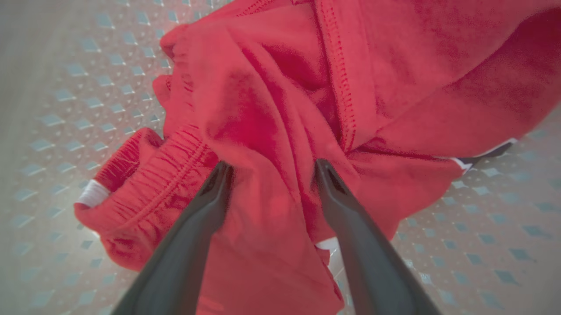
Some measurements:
Measured from the camera, the spot at [66, 33] is 9.3 cm away.
Going straight from the spot at [55, 88] to the spot at [48, 21] covers 3.2 cm.
Measured from the camera, the spot at [513, 282] is 8.0 cm away.
The estimated depth of the spot at [122, 141] from the camera is 15.5 cm.
The scene depth at the spot at [55, 88] is 10.0 cm.
When the spot at [48, 21] and the spot at [63, 160] are compared by distance to the camera, the closer is the spot at [48, 21].
The spot at [110, 44] lies at roughly 11.4 cm from the camera.
